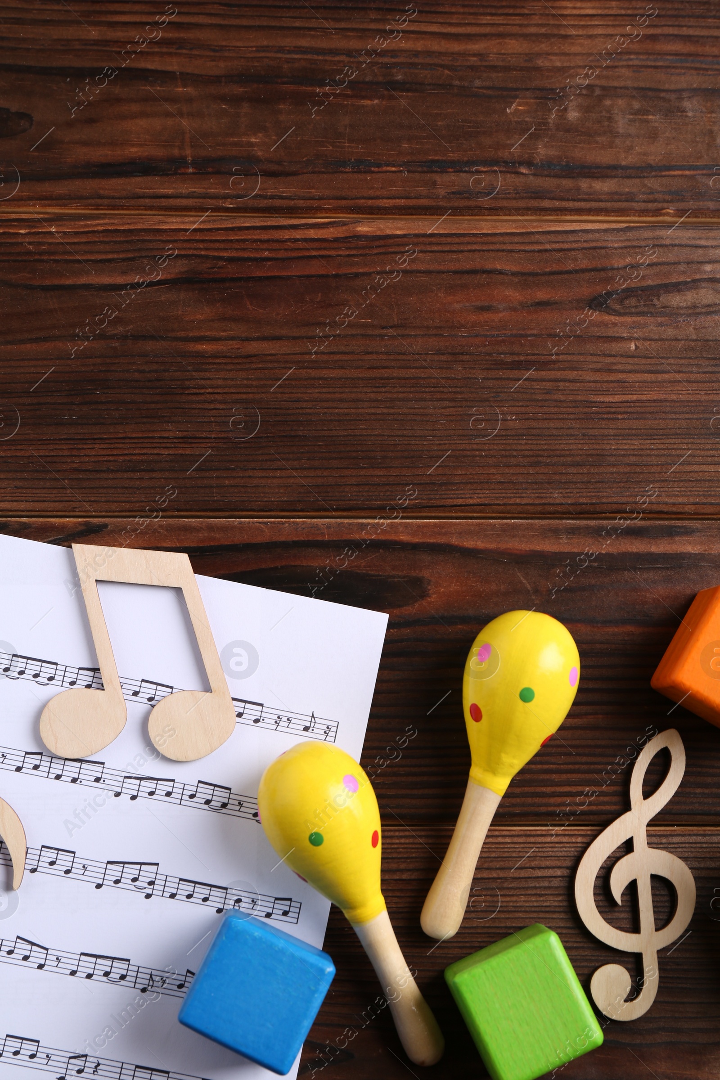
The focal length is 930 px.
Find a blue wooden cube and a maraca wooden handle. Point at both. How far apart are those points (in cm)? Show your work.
Blue wooden cube: at (258, 992), depth ≈ 30.9 cm
Maraca wooden handle: at (459, 864), depth ≈ 32.8 cm
Offset across the image ≈ 7.8 cm
Depth offset = 32.8 − 30.9 = 1.9 cm
Straight-line distance = √(offset across the image² + depth offset²) = √(7.8² + 1.9²) = 8.0 cm
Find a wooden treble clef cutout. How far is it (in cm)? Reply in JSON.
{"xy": [640, 873], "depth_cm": 34.3}
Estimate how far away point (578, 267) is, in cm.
36.3
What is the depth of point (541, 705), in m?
0.319
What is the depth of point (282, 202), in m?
0.358
